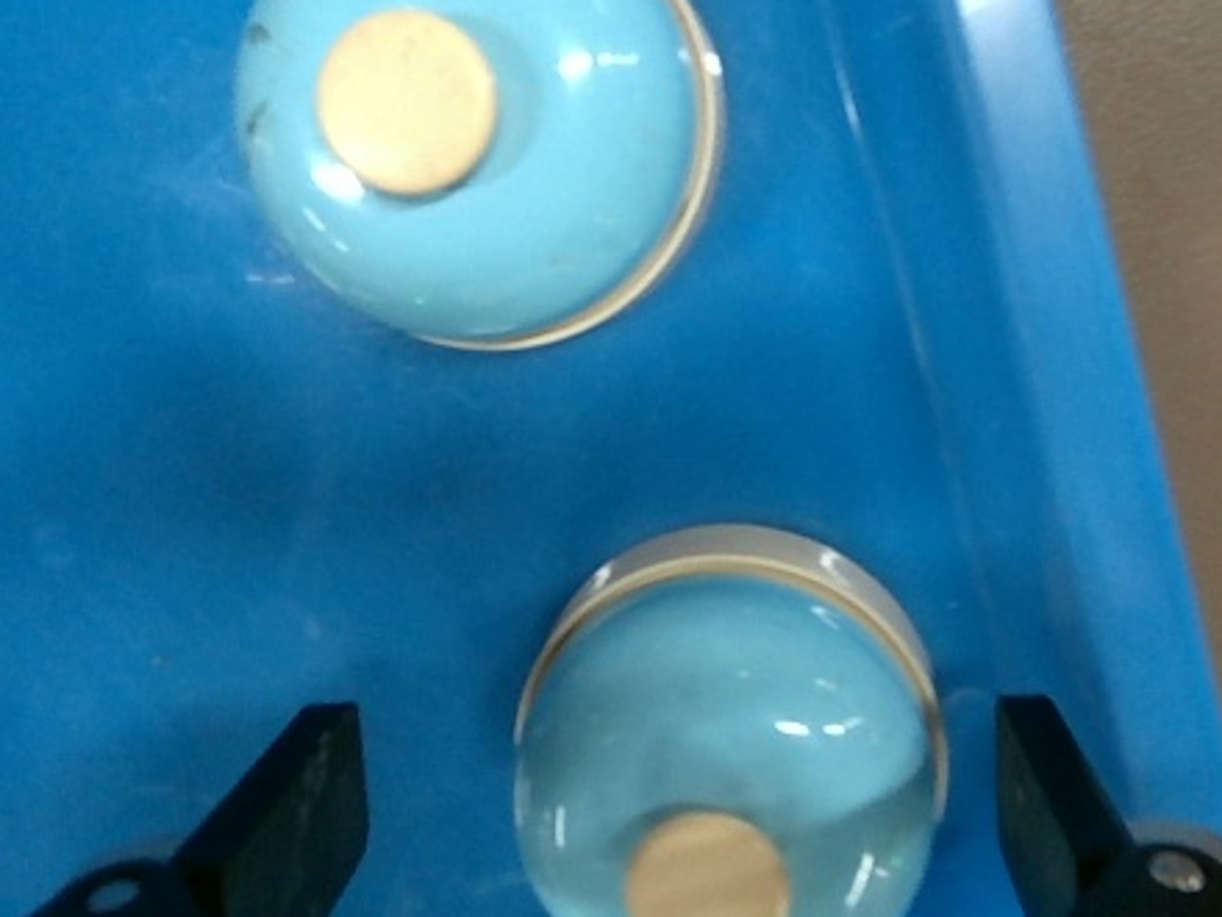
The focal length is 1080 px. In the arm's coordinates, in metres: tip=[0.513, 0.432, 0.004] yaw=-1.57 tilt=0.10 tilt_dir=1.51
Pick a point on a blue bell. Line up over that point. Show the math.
Blue bell: pixel (731, 754)
Where the gripper would land: (680, 718)
Offset right in the picture ≈ 0.011 m
Offset up in the picture ≈ 0.011 m (measured parallel to the ground, though from here the point appears below the landing spot)
Picture right, in the arm's axes = (cos(yaw), sin(yaw)) = (cos(-1.57), sin(-1.57)) = (0.001, -1.000)
Picture up, in the arm's axes = (-sin(yaw), cos(yaw)) = (1.000, 0.001)
Move = offset right * picture right + offset up * picture up = 0.011 * (0.001, -1.000) + 0.011 * (1.000, 0.001) = (0.011, -0.011) m
Target = tip + move = (0.513, 0.432) + (0.011, -0.011) = (0.524, 0.421) m
Distance to move = sqrt(0.011^2 + (-0.011)^2) = 0.016 m
Lined up to begin with (within 0.02 m)? 0.016 < 0.02, so yes
